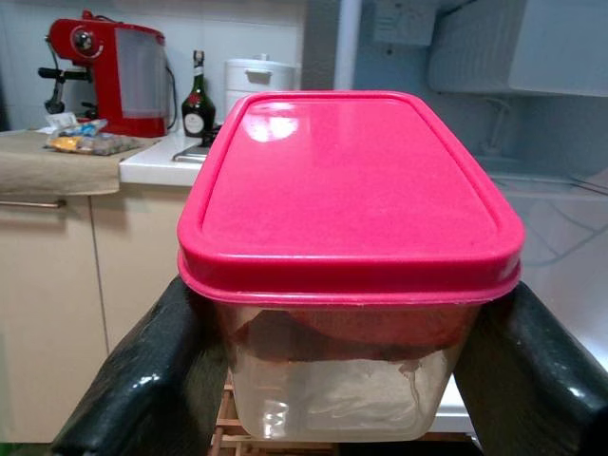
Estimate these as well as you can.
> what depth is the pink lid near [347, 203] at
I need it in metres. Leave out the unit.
0.074
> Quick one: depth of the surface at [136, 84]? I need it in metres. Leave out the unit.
0.974
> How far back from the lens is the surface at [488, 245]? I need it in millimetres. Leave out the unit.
62
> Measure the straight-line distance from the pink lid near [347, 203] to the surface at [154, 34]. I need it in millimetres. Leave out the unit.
1103
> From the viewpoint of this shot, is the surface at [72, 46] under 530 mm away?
Nope
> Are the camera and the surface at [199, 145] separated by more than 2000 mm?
Nope
